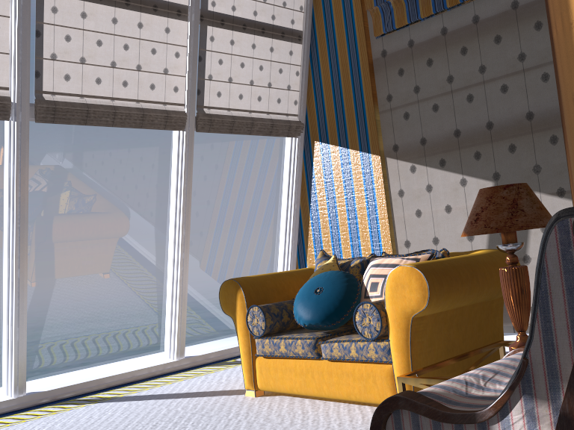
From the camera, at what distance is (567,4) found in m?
3.21

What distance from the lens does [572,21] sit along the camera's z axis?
10.5 feet

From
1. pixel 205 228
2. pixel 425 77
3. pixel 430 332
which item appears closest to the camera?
pixel 430 332

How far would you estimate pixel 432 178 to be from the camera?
5906mm

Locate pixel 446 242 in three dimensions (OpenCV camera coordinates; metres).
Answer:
(1.41, 0.25, 5.83)

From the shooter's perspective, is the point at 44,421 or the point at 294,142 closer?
the point at 44,421

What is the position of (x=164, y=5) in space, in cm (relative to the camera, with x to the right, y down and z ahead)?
(-104, -178, 564)

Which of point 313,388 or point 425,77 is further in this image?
point 425,77

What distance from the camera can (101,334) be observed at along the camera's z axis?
2777 cm

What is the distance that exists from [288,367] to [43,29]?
3.07m

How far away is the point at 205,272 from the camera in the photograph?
3046 cm

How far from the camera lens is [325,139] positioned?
6.77m

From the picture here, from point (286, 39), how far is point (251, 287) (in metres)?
3.06

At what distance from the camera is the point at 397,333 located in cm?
356

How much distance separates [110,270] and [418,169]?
23.8 m

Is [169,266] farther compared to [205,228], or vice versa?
[205,228]

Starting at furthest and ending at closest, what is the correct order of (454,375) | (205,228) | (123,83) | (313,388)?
(205,228) → (454,375) → (123,83) → (313,388)

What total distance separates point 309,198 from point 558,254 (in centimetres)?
547

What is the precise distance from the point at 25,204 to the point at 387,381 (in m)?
3.02

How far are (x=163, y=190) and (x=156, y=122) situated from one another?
2442 centimetres

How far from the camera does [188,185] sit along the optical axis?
6.01 meters

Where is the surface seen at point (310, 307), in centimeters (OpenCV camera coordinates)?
(15, 58, 413)

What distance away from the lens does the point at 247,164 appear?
31742mm
